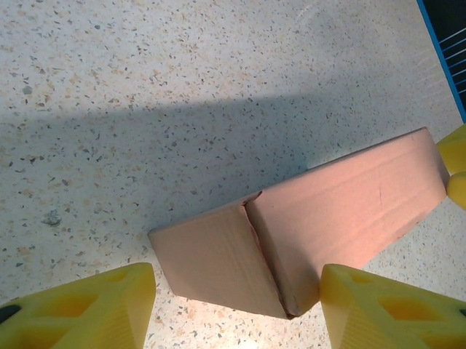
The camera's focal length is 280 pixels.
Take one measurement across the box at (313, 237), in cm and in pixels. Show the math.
True span ≈ 16.6 cm
Edge pixels: (175, 292), (445, 187)
Apparent span = sqrt((445 - 175)^2 + (292 - 187)^2) = 290 px
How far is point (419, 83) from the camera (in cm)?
44.7
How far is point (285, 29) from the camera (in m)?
0.29
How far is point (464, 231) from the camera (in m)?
0.40
